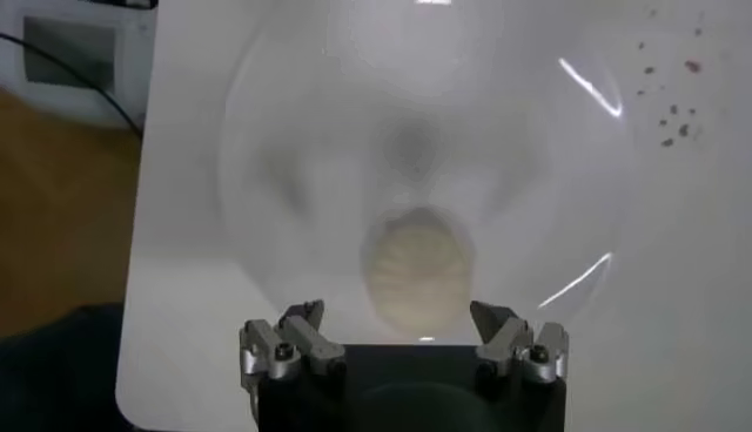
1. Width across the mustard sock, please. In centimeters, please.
I'd need a view that shows the mustard sock, and this one doesn't.
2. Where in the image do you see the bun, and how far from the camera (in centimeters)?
(x=415, y=270), 31.1 centimeters
